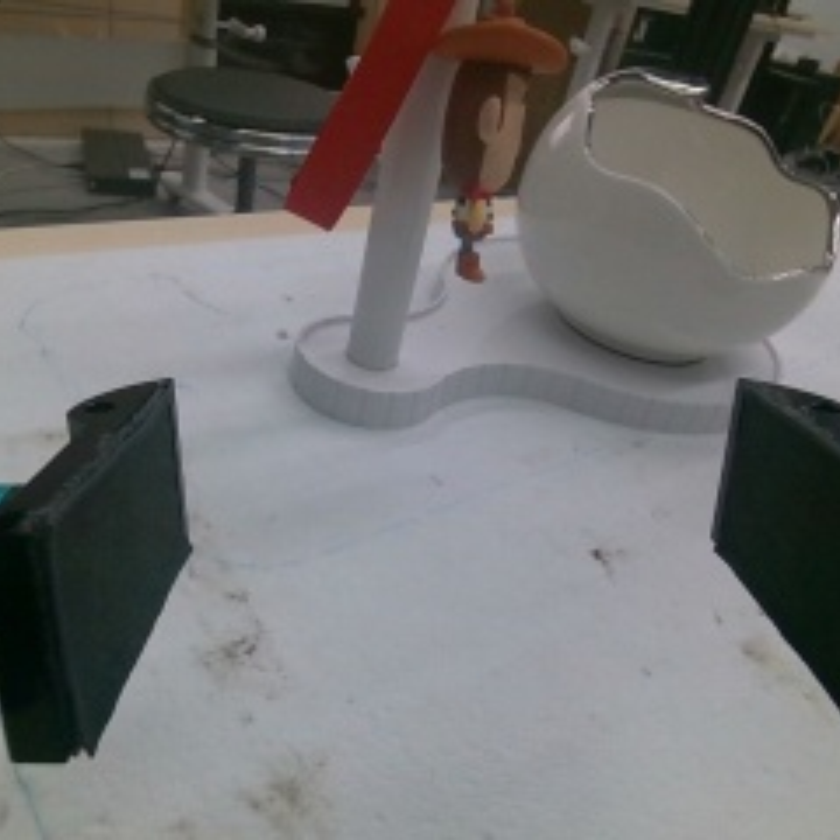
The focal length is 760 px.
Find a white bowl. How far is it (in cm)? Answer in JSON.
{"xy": [677, 232], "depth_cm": 27.5}
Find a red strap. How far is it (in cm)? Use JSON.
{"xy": [344, 148], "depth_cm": 21.9}
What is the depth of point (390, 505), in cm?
24.1
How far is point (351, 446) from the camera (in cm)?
26.3
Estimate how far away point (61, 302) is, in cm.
30.7
